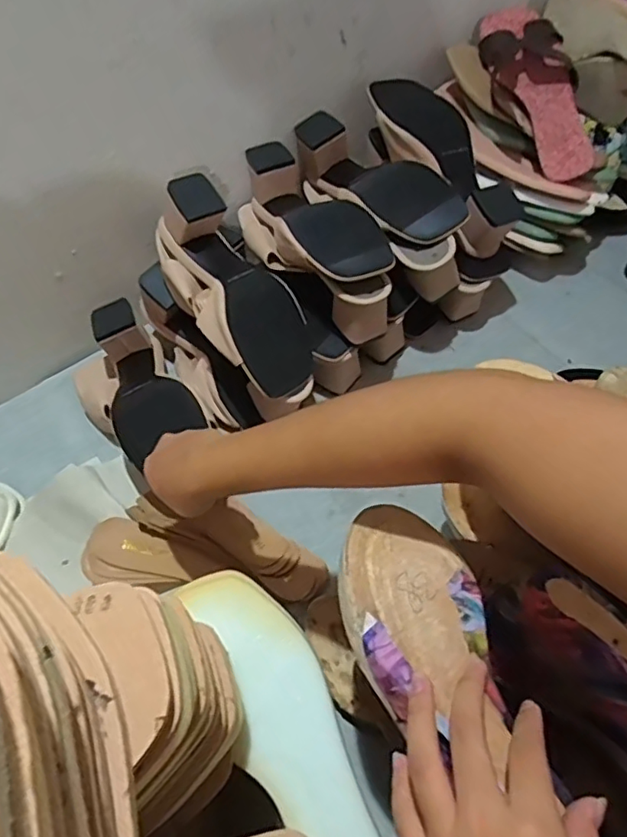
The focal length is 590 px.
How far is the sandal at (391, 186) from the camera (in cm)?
67.9
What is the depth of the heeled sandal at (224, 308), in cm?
60.6
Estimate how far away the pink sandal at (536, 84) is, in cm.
72.1
